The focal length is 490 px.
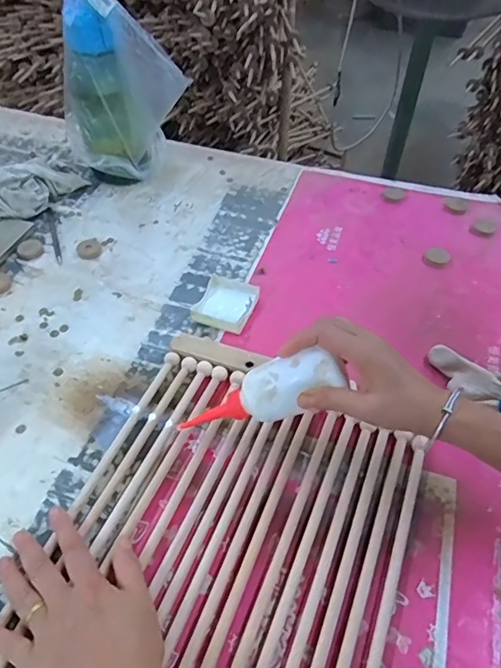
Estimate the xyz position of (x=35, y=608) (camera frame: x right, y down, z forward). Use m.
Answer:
(-0.174, 0.221, 0.399)

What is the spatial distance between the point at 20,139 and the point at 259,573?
2.846 ft

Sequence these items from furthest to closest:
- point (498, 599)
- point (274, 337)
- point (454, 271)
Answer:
point (454, 271) > point (274, 337) > point (498, 599)

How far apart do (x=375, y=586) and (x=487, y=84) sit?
132.0cm

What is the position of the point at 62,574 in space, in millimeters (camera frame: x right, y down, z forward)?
(-159, 204, 419)

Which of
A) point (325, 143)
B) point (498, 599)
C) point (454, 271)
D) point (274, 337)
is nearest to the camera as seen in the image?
point (498, 599)

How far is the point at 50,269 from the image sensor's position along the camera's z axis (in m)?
0.698

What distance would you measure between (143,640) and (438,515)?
0.288 m

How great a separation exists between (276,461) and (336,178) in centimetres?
53.0

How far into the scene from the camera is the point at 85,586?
0.405m

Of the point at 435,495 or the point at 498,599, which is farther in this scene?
the point at 435,495

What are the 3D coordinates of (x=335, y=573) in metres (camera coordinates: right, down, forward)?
(0.076, 0.215, 0.441)

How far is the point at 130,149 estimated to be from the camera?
77.0 centimetres

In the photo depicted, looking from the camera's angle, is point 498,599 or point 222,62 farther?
point 222,62

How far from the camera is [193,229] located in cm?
76.1

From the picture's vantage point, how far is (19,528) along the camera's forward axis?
1.549 feet

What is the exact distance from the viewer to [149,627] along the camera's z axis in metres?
0.387

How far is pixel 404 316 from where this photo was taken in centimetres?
65.1

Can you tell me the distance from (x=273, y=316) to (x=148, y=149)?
37.6 centimetres

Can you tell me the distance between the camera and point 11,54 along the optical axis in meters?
1.272

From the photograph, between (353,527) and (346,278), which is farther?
(346,278)

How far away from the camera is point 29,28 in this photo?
1.256 m

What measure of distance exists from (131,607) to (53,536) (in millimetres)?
108
